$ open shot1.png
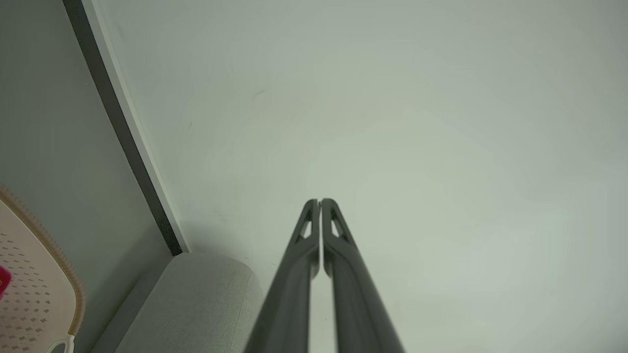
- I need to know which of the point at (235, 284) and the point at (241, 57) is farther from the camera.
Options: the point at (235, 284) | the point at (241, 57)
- the point at (235, 284)
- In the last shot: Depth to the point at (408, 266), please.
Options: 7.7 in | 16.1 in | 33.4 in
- 33.4 in
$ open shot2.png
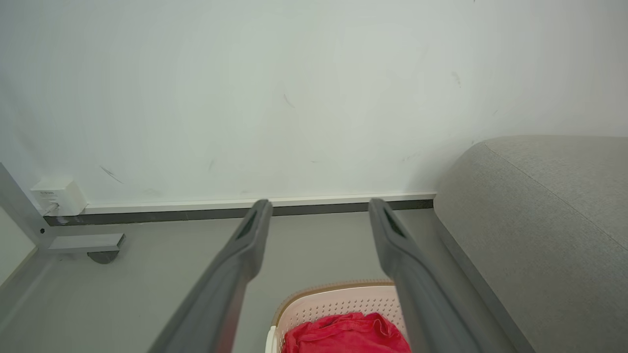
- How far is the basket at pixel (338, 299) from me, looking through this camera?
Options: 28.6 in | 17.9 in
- 17.9 in
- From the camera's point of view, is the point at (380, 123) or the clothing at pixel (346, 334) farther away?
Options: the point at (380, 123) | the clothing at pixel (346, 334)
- the point at (380, 123)
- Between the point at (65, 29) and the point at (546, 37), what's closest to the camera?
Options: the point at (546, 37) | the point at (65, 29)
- the point at (65, 29)
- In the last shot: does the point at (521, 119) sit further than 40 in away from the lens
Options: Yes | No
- No
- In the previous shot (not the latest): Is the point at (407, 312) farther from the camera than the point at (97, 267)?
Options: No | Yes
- Yes
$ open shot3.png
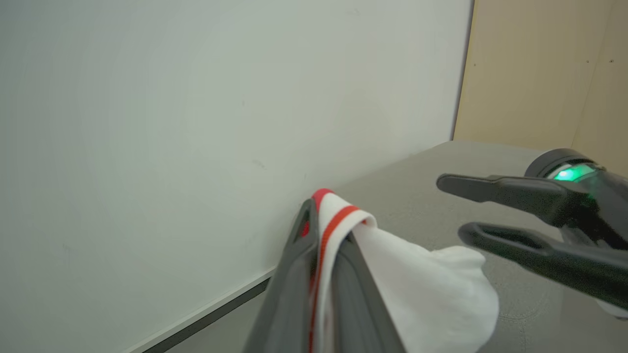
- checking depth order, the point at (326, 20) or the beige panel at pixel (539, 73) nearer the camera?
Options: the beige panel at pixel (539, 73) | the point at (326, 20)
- the point at (326, 20)
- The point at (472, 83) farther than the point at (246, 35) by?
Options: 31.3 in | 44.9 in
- 31.3 in
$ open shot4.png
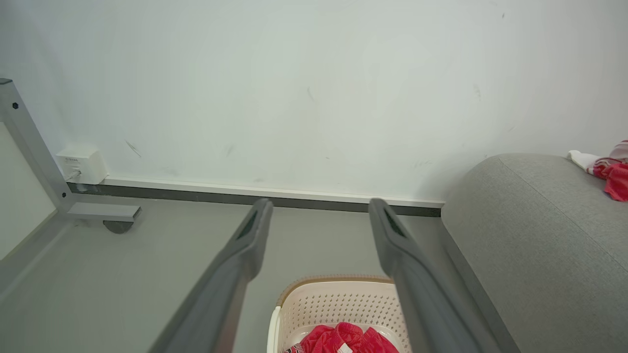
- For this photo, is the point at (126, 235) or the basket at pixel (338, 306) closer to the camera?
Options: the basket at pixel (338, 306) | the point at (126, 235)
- the basket at pixel (338, 306)
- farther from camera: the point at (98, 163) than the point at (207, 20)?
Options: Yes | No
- Yes
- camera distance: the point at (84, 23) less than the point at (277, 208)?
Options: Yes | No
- Yes
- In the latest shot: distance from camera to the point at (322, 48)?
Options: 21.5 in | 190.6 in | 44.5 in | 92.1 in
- 21.5 in
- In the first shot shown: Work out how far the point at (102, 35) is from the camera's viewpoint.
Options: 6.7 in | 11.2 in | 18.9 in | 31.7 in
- 18.9 in
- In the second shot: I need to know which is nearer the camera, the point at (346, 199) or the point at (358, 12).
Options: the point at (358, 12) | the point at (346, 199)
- the point at (358, 12)
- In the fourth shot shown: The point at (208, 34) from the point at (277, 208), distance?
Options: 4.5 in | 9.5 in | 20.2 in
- 20.2 in
